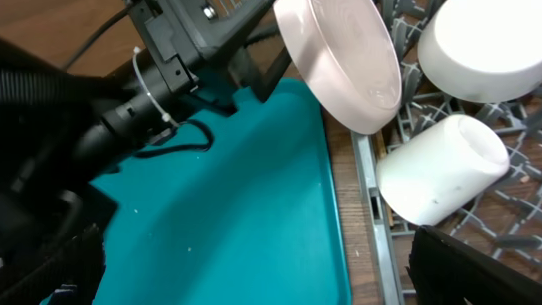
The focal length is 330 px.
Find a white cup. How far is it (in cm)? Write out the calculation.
Location: (444, 166)
Endpoints: (389, 204), (493, 133)
Size in pixels = √((493 − 389)² + (204 − 133)²) = 126 px
Actual size ≈ 9.9 cm
Distance from the camera = focal length × actual size ÷ size in pixels = 330 × 9.9 ÷ 126 = 25.9 cm
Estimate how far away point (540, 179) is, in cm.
30.8
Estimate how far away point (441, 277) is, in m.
0.080
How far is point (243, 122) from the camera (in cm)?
44.0
